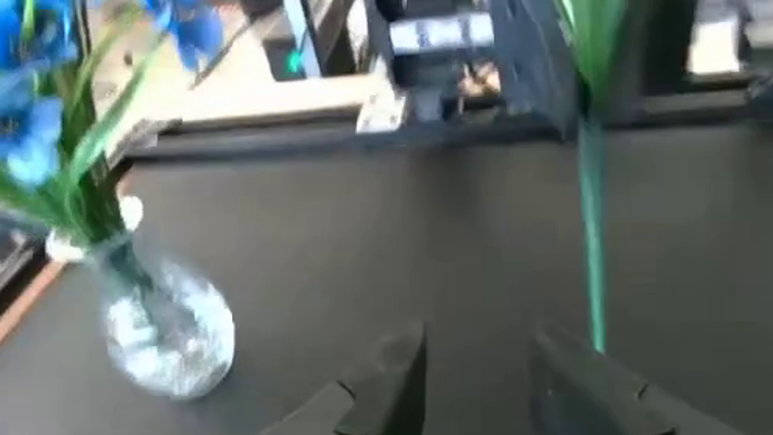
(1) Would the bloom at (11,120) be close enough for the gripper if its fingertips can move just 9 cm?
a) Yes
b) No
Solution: b)
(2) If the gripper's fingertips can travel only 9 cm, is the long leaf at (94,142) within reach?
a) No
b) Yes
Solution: a)
